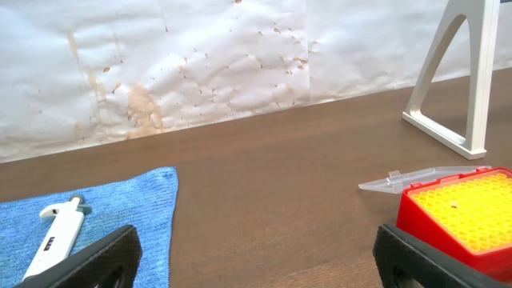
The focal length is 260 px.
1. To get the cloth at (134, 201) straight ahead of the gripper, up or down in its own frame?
down
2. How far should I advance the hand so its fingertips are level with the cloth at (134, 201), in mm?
roughly 227 mm
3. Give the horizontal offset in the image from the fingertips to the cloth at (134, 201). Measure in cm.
19.1 cm to the left
